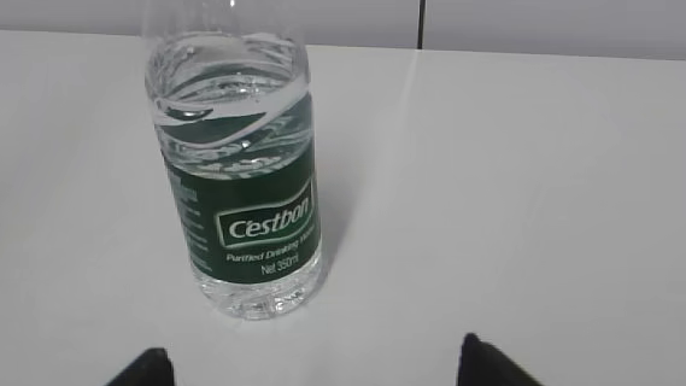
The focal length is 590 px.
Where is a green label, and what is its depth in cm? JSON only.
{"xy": [259, 227], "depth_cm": 22.9}
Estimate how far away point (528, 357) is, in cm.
24.5
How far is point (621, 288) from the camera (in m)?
0.271
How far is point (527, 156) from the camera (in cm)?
35.4
